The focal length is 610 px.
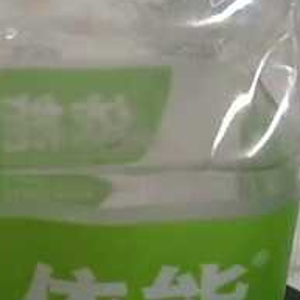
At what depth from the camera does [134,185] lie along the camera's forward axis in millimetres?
66

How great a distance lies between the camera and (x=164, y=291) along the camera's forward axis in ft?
0.22

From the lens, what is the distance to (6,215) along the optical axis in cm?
6.3

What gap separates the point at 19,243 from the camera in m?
0.06

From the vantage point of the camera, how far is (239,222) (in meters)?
0.07

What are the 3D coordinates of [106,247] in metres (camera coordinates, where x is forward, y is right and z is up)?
(0.064, -0.005, -0.010)

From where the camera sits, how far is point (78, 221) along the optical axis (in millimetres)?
64

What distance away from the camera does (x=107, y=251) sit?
0.07 meters

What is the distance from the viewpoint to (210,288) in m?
0.07

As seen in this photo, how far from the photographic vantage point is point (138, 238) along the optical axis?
6.5 centimetres
